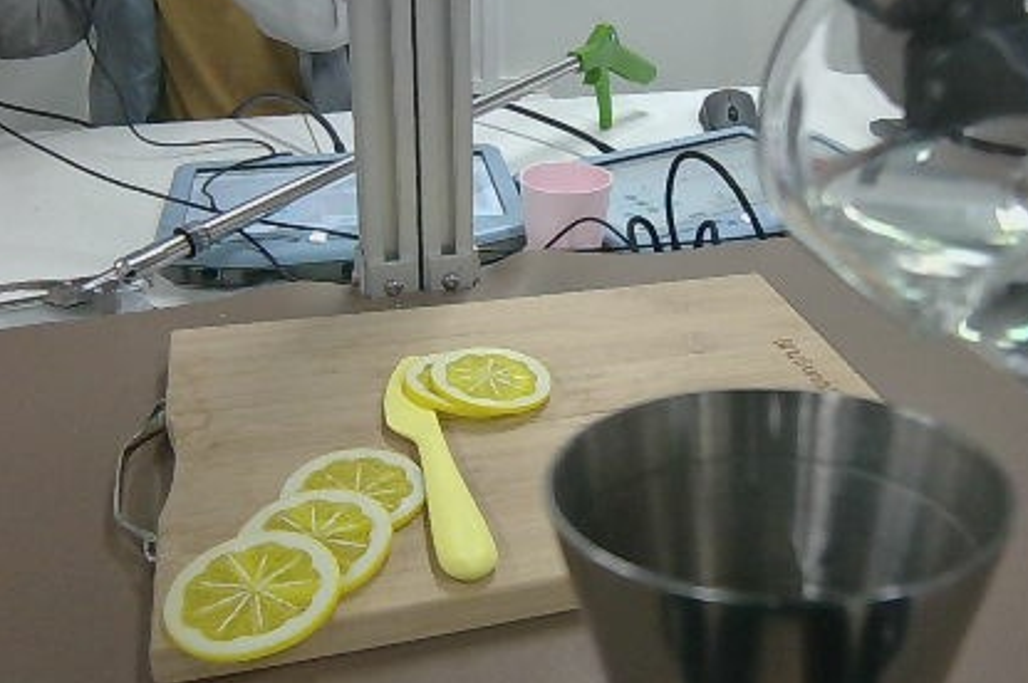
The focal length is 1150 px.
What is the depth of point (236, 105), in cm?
133.3
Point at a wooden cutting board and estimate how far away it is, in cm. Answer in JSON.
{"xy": [276, 392], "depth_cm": 53.8}
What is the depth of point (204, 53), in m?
1.30
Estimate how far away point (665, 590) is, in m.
0.11
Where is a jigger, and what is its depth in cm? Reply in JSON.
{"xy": [781, 553], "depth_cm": 14.1}
